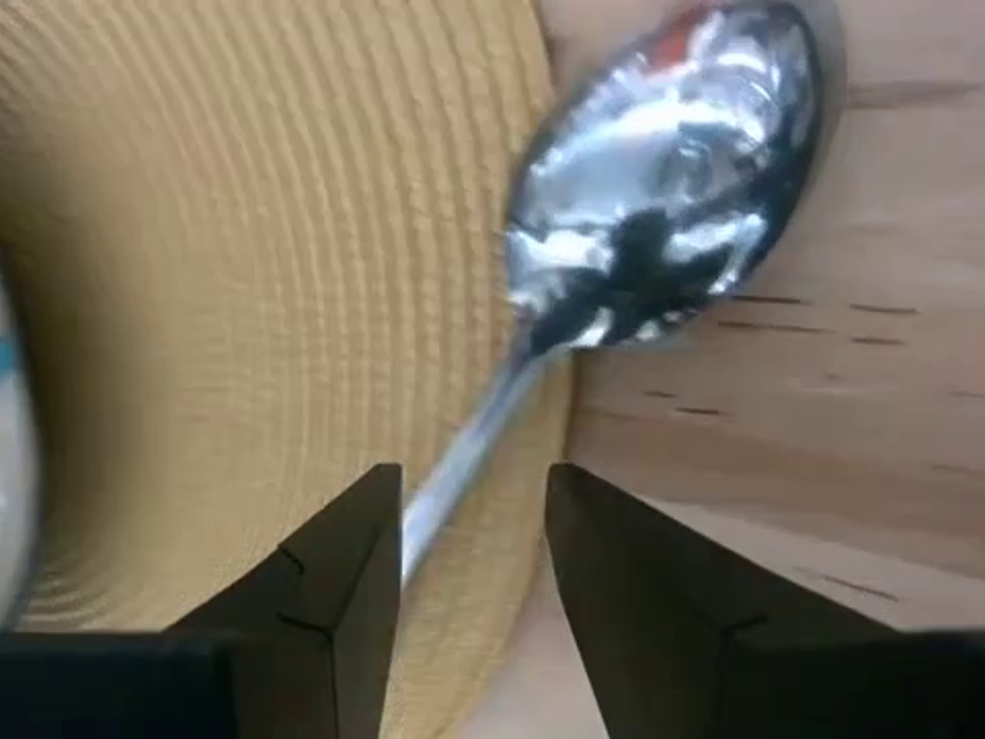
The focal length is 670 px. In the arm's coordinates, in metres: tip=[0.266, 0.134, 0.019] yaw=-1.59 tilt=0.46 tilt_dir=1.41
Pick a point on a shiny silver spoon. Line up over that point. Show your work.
Shiny silver spoon: at (653, 144)
Spot straight below the gripper: (519, 439)
Offset right in the picture: about 0.021 m
Offset up in the picture: about 0.054 m
Picture right, in the arm's axes = (cos(yaw), sin(yaw)) = (cos(-1.59), sin(-1.59)) = (-0.019, -1.000)
Picture up, in the arm's axes = (-sin(yaw), cos(yaw)) = (1.000, -0.019)
Move = offset right * picture right + offset up * picture up = 0.021 * (-0.019, -1.000) + 0.054 * (1.000, -0.019) = (0.054, -0.022) m
Goal = tip + move = (0.266, 0.134) + (0.054, -0.022) = (0.320, 0.112) m
Length of the move = sqrt(0.054^2 + (-0.022)^2) = 0.058 m
Already lined up (within 0.02 m)? 0.058 >= 0.02, so no
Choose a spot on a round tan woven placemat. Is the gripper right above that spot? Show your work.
Round tan woven placemat: at (245, 247)
Spot straight below the gripper: (519, 439)
Offset right in the picture: about -0.063 m
Offset up in the picture: about 0.035 m
Picture right, in the arm's axes = (cos(yaw), sin(yaw)) = (cos(-1.59), sin(-1.59)) = (-0.019, -1.000)
Picture up, in the arm's axes = (-sin(yaw), cos(yaw)) = (1.000, -0.019)
Move = offset right * picture right + offset up * picture up = -0.063 * (-0.019, -1.000) + 0.035 * (1.000, -0.019) = (0.036, 0.062) m
Goal = tip + move = (0.266, 0.134) + (0.036, 0.062) = (0.302, 0.196) m
Length of the move = sqrt(0.036^2 + 0.062^2) = 0.072 m
Lined up (within 0.02 m)? 0.072 >= 0.02, so no
